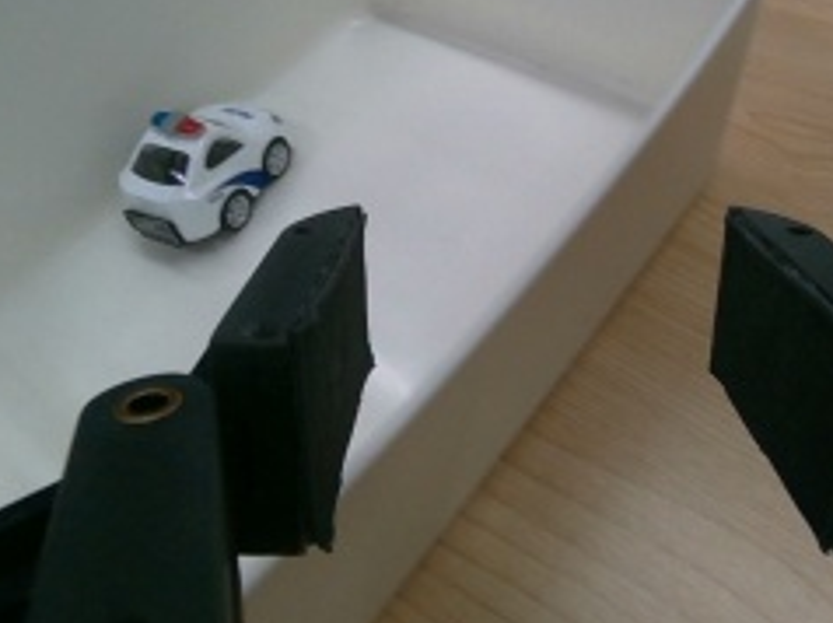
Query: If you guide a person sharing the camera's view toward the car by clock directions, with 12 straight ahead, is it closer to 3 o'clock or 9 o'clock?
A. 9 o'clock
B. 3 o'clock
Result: A
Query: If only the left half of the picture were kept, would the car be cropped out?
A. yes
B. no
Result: B
